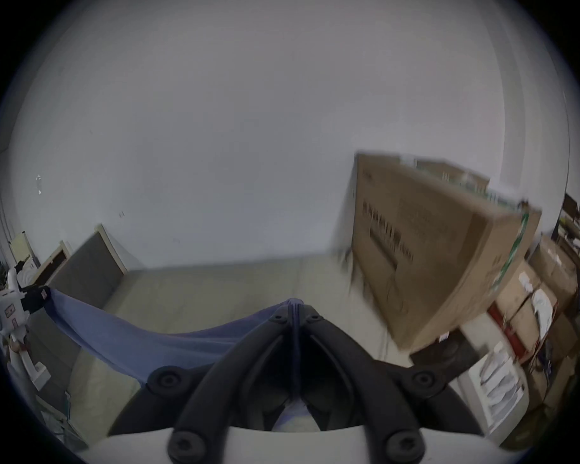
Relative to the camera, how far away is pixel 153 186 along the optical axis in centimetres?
70.3

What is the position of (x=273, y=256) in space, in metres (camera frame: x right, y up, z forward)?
(-0.085, -0.123, 0.904)

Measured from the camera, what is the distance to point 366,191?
687 mm

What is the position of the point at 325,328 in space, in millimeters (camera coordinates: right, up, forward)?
(17, -48, 80)

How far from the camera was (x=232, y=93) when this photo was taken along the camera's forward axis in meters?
0.55

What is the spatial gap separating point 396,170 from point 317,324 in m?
0.52

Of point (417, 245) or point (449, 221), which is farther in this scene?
point (417, 245)

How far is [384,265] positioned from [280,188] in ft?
1.73

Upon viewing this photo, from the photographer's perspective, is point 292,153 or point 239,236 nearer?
point 292,153

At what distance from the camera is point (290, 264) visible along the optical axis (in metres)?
0.84

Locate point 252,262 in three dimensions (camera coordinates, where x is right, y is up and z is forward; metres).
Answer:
(-0.187, -0.150, 0.875)

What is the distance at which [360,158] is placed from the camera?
2.269ft

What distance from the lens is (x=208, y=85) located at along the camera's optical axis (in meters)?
0.51

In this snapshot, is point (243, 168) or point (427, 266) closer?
point (427, 266)

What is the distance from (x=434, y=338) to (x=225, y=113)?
1.13 meters

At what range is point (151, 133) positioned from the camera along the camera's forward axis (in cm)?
57.3

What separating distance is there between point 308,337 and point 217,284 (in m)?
0.78

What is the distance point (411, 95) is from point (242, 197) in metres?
0.93

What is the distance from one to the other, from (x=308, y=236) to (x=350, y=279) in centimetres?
30.8

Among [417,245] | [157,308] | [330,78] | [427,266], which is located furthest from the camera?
[157,308]

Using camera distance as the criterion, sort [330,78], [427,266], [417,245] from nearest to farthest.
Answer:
1. [427,266]
2. [417,245]
3. [330,78]

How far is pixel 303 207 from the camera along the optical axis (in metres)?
0.83

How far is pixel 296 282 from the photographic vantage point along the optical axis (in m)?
0.73
